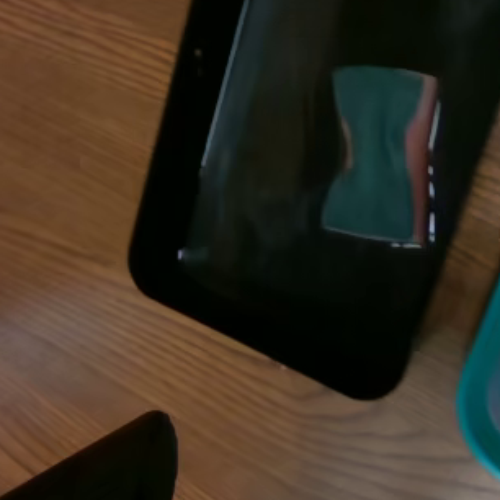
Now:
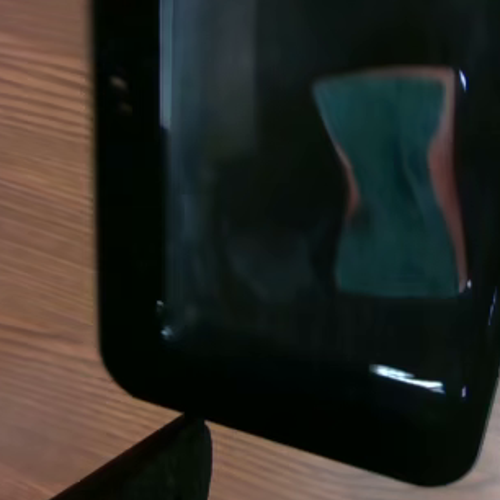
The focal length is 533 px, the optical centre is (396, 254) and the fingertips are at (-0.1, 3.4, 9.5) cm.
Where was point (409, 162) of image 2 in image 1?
[391, 134]
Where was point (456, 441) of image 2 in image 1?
[387, 361]
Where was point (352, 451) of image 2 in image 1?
[305, 365]
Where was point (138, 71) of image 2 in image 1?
[214, 49]
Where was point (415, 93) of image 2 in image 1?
[404, 85]
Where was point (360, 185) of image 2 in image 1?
[354, 147]
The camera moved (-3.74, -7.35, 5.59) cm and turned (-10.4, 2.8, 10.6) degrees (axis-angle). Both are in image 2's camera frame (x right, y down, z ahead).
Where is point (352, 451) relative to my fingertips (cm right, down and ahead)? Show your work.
Same point in image 1: (305, 365)
Lens distortion: small
Without the rotation = (305, 365) rotated by (10.4, -2.8, -10.6) degrees = (293, 285)
Shift in y = 285 − 451 = -166 px
Pixels from centre = 285 − 254 = 31 px
Depth = (focal length × move down − pixels from centre × move ahead) ÷ shift = (533 × (-7.35) − 31 × 5.59) ÷ (-166) = (-3917.55 − 173.29) ÷ (-166) = -4090.84 ÷ (-166) = 24.6 cm
Right of the camera = (x − centre x) × depth ÷ focal length = (352 − 396) × 24.6 ÷ 533 = -2.0 cm
Down from the camera = (y − centre y) × depth ÷ focal length = (451 − 254) × 24.6 ÷ 533 = 9.1 cm
From the fingertips = (right, down, depth) − fingertips = (-2.0, 9.1, 24.6) − (-0.1, 3.4, 9.5) = (-1.9, 5.7, 15.1) cm
If I closed now, would that point be between the fingertips? no
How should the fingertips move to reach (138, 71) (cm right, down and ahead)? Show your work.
Same point in image 1: (214, 49)
Lens distortion: small
Without the rotation = (214, 49) rotated by (10.4, -2.8, -10.6) degrees = (119, -32)
Shift in y = -32 − 71 = -103 px
Pixels from centre = -32 − 254 = -286 px
Depth = (focal length × move down − pixels from centre × move ahead) ÷ shift = (533 × (-7.35) − (-286) × 5.59) ÷ (-103) = (-3917.55 − (-1598.74)) ÷ (-103) = -2318.81 ÷ (-103) = 22.5 cm
Right of the camera = (x − centre x) × depth ÷ focal length = (138 − 396) × 22.5 ÷ 533 = -10.9 cm
Down from the camera = (y − centre y) × depth ÷ focal length = (71 − 254) × 22.5 ÷ 533 = -7.7 cm
From the fingertips = (right, down, depth) − fingertips = (-10.9, -7.7, 22.5) − (-0.1, 3.4, 9.5) = (-10.8, -11.1, 13.0) cm
If I closed now, would that point be between the fingertips? no
